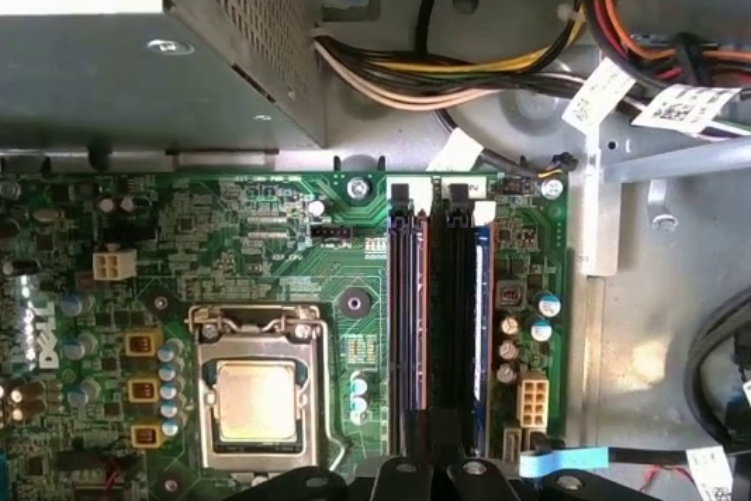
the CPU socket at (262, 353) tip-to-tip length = 0.066 m
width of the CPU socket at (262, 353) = 0.047 m
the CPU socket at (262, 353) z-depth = 0.212 m
